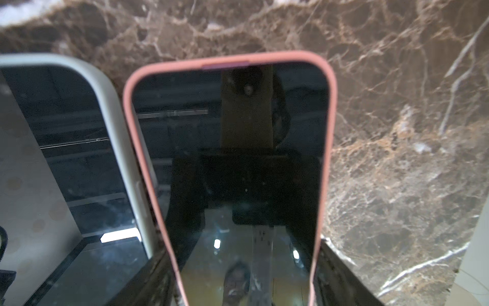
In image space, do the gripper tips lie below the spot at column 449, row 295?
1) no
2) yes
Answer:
1) no
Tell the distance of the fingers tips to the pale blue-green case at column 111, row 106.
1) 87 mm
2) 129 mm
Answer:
1) 87 mm
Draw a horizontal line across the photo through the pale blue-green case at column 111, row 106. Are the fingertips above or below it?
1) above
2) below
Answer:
2) below
